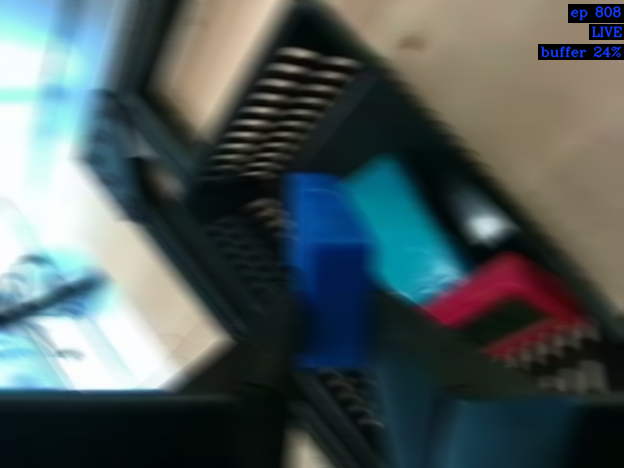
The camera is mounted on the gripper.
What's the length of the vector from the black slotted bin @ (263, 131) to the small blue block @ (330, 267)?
11.1 cm
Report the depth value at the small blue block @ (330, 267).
9.4 cm
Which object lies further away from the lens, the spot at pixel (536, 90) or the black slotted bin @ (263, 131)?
the black slotted bin @ (263, 131)
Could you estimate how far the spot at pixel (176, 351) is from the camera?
33.5 cm
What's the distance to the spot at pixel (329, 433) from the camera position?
24.0 cm
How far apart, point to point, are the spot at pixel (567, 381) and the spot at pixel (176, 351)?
27.7 cm
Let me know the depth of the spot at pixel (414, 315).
8.7 cm
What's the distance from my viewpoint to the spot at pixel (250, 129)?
18.0 cm
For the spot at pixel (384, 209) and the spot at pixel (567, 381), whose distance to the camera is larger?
the spot at pixel (384, 209)
